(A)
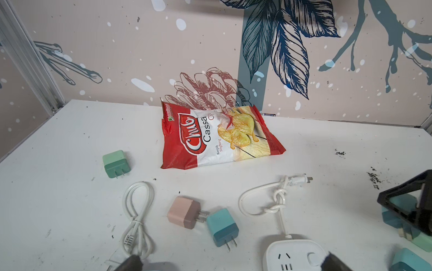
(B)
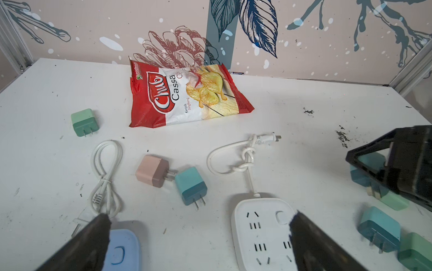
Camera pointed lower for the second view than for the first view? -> yes
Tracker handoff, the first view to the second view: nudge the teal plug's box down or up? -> up
